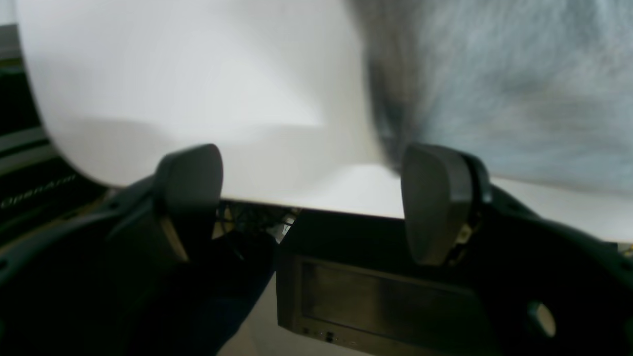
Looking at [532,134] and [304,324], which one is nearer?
[532,134]

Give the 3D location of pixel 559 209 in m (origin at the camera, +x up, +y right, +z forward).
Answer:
(-0.016, 0.119, 0.134)

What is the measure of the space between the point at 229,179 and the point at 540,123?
0.171m

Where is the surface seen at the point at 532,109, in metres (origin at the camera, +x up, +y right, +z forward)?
(0.030, 0.096, 0.123)

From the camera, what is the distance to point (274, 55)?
14.7 cm

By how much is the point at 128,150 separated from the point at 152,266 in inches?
6.51

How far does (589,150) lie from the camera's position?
0.399ft

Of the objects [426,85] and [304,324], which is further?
[304,324]

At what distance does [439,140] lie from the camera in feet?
0.456

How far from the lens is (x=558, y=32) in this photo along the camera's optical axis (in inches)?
4.32

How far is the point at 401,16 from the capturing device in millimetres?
124

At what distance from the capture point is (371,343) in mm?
566

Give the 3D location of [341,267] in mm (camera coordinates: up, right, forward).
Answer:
(-169, 47, 524)

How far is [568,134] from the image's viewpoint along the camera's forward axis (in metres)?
0.122

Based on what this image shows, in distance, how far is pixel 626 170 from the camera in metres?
0.120

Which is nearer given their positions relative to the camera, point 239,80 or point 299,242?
point 239,80

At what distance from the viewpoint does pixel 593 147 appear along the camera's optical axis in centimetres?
12.1

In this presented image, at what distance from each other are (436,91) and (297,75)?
2.76 inches

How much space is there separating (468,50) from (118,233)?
144mm

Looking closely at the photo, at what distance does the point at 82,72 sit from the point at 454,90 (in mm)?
234

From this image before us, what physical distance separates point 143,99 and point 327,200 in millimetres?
138
